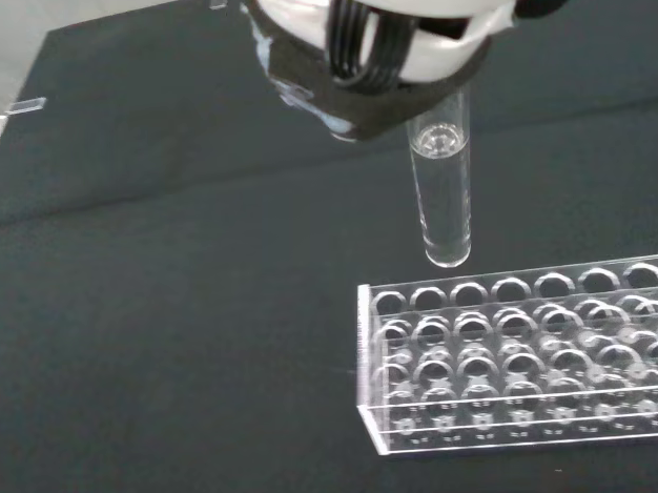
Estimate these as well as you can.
- What depth would a depth sensor at the camera report for the spot at (342, 313) (inches)?
- 18.6 inches.
- What distance separates the spot at (575, 251) from the camera (inches)?
- 18.3 inches.
- Tell me which of the spot at (295, 159) and the spot at (161, 429) sits nearer to the lens.
- The spot at (161, 429).
- distance camera the spot at (251, 392)
[inches]
- 17.6 inches.
- More than 10 inches between the camera and the spot at (554, 59)?
- Yes.
